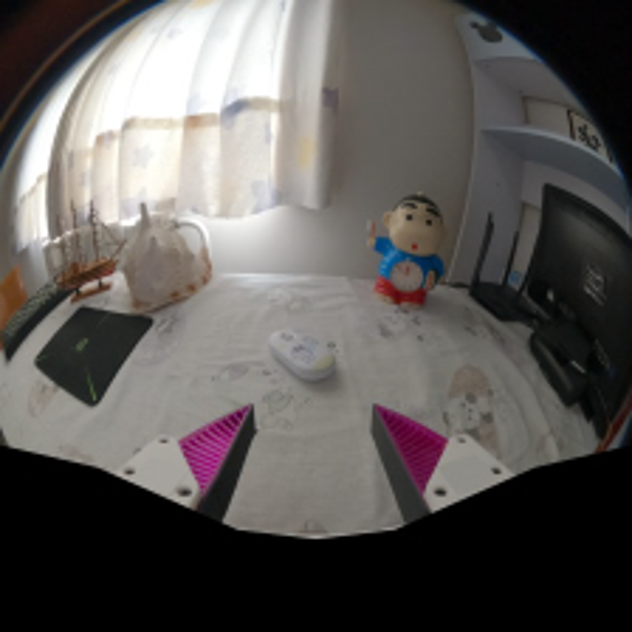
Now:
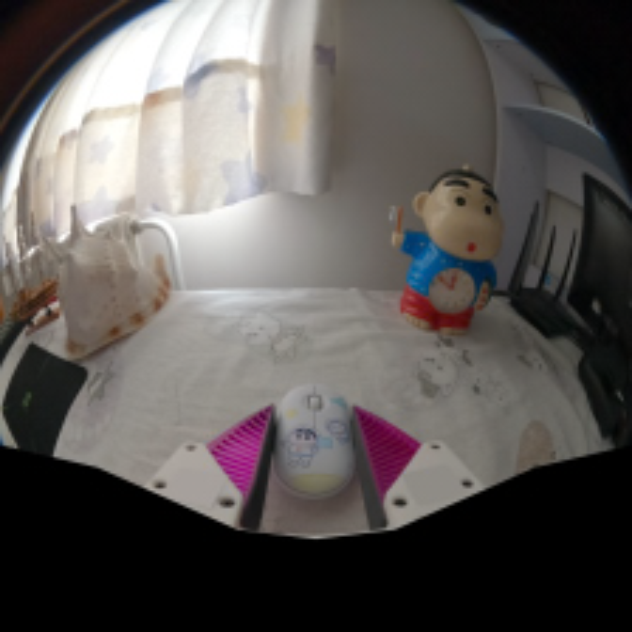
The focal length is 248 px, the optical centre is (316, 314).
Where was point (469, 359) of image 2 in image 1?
[419, 321]
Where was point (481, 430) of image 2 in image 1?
[420, 360]
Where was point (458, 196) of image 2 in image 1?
[408, 213]
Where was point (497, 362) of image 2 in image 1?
[443, 327]
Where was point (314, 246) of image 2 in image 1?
[317, 247]
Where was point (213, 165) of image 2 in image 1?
[245, 183]
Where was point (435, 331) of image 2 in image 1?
[397, 304]
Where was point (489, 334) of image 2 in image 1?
[441, 310]
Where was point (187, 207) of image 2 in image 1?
[223, 213]
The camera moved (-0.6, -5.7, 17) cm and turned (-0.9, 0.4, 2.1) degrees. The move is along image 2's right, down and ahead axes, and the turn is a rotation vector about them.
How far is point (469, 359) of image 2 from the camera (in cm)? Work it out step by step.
Same point in image 1: (419, 321)
Lens distortion: too large to triangulate
Depth by eye ≈ 27.2 cm
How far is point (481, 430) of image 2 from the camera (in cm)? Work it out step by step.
Same point in image 1: (420, 360)
Lens distortion: too large to triangulate
Depth by eye ≈ 18.5 cm
